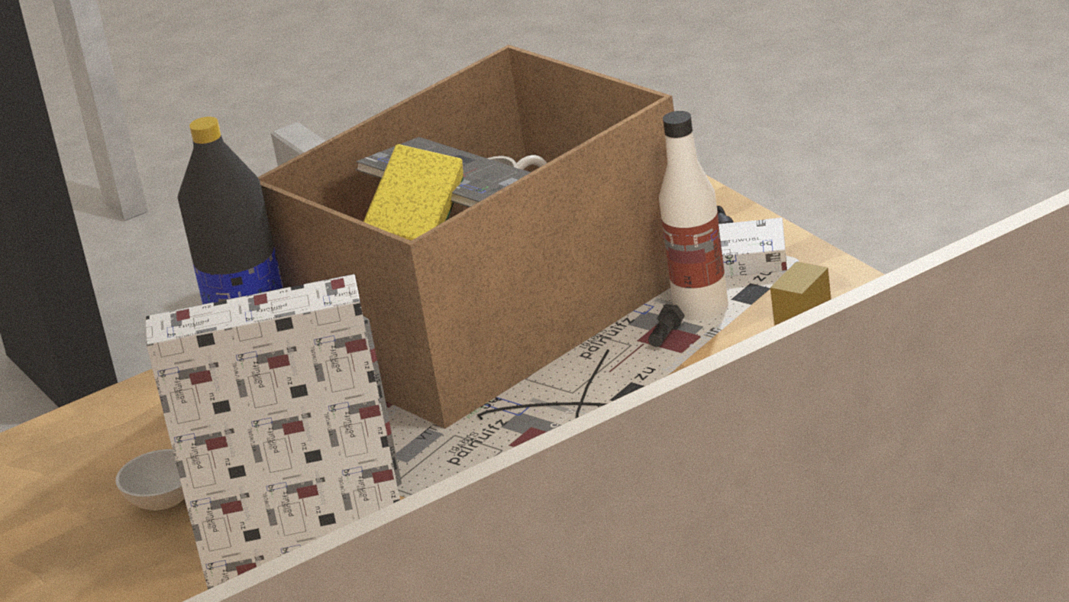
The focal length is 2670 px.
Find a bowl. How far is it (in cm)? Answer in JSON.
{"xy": [151, 480], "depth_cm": 274.5}
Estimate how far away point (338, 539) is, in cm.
207.8
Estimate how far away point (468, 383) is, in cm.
277.1
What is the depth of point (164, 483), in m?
2.74
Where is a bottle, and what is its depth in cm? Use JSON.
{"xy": [691, 226], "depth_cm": 282.5}
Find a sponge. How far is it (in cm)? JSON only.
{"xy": [415, 192], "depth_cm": 277.7}
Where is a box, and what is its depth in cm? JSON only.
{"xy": [272, 420], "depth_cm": 241.5}
